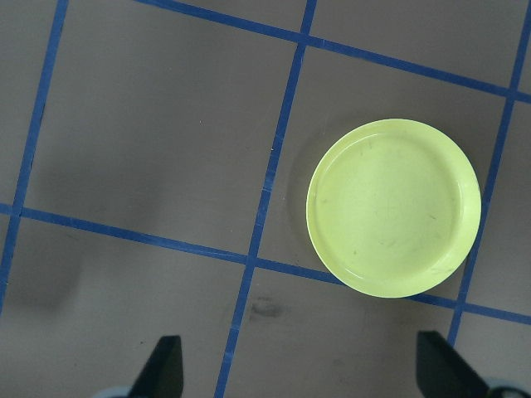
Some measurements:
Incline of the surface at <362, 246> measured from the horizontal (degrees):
1
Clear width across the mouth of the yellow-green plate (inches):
7
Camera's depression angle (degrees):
85
